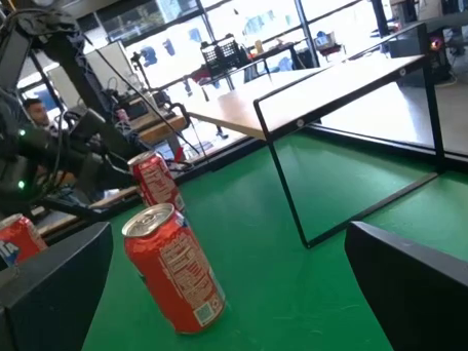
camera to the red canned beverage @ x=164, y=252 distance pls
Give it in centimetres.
roughly 30.3 cm
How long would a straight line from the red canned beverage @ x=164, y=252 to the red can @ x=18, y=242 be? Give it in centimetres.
roughly 28.0 cm
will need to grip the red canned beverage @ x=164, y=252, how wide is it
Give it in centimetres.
roughly 6.2 cm
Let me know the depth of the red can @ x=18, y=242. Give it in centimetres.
roughly 46.7 cm
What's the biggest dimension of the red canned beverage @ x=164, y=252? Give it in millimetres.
roughly 133 mm
